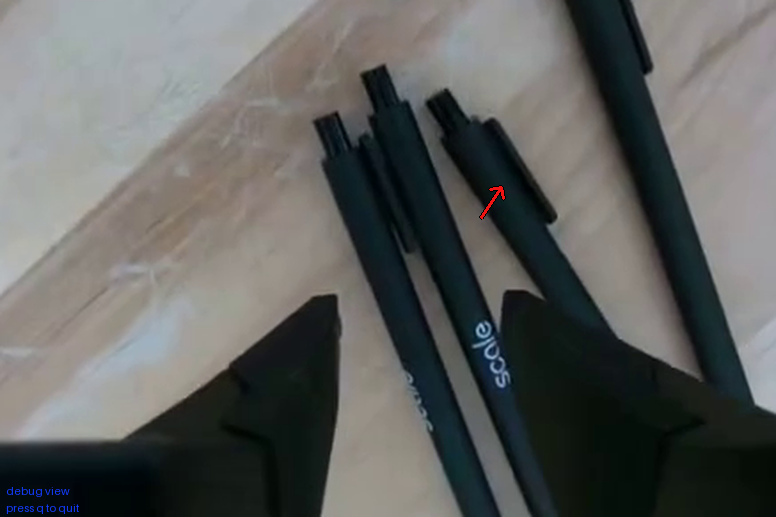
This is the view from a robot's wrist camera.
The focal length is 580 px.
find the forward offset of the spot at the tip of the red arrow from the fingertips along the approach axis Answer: 34 millimeters.
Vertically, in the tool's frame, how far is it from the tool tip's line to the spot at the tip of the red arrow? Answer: Up 14 millimeters.
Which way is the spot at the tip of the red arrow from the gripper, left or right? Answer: Right.
